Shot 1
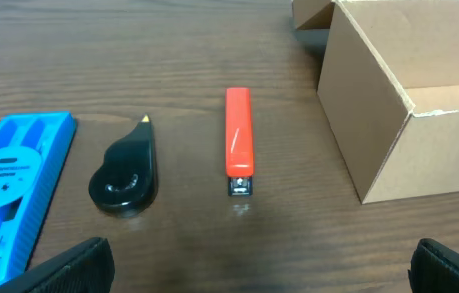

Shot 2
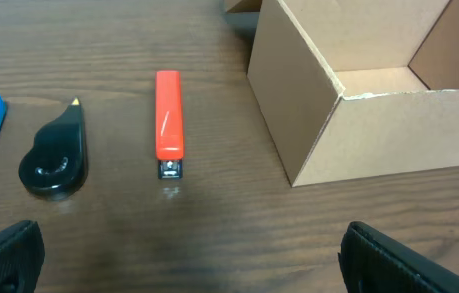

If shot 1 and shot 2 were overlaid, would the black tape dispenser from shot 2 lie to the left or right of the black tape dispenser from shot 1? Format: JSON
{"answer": "left"}
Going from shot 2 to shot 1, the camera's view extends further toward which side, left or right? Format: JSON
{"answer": "left"}
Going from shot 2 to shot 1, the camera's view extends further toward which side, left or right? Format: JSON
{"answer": "left"}
